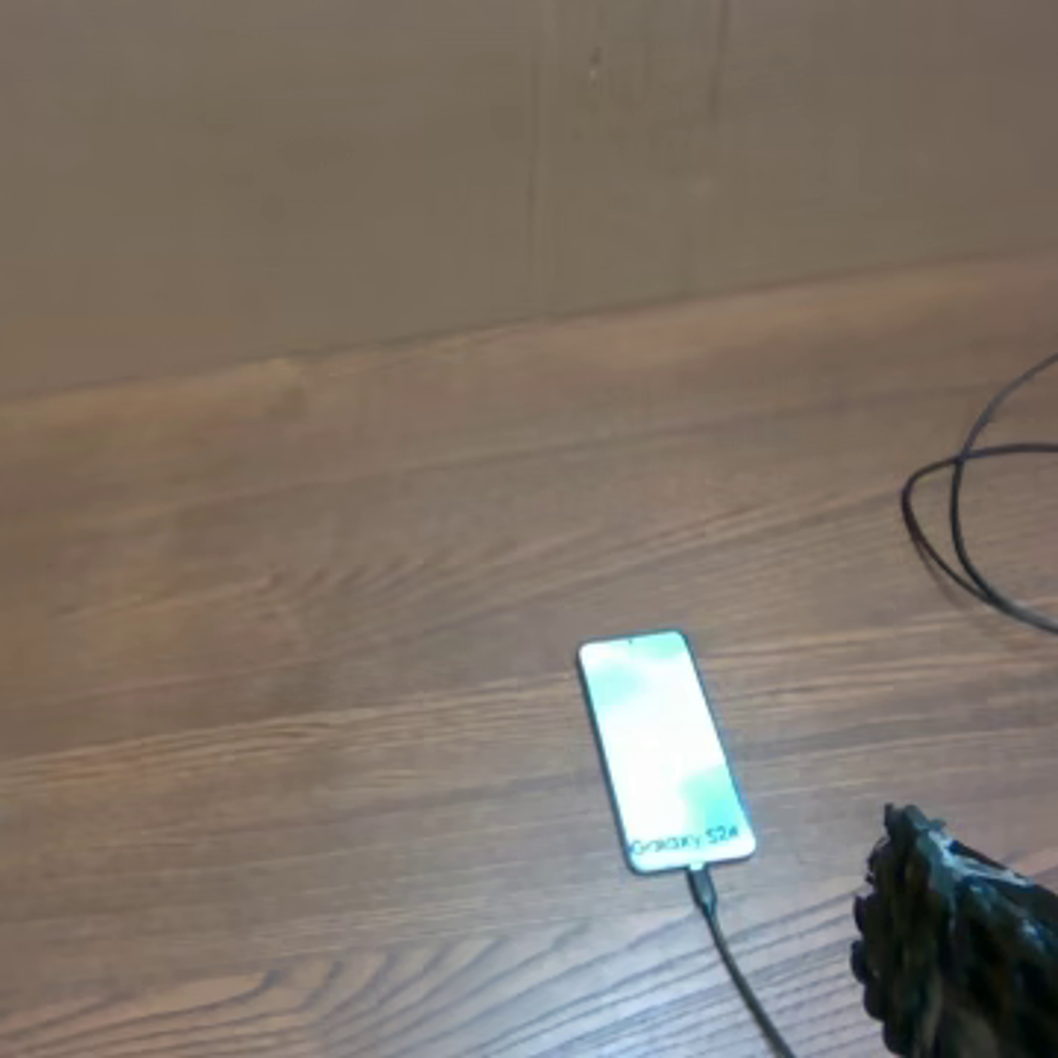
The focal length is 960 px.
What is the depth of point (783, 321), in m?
0.869
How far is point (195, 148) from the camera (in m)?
0.739
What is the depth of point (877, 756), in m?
0.596
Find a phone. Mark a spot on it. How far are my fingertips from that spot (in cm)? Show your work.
Where the fingertips would meet: pixel (416, 868), depth ≈ 9.5 cm
Phone: pixel (653, 730), depth ≈ 61.7 cm
Ahead = object depth - fingertip depth = 61.7 - 9.5 = 52.2 cm
Right of the fingertips ≈ 14.8 cm
Down from the fingertips ≈ 9.5 cm
Straight-line distance = sqrt(ahead^2 + right^2 + down^2) = sqrt(52.2^2 + 14.8^2 + 9.5^2) = 55.1 cm
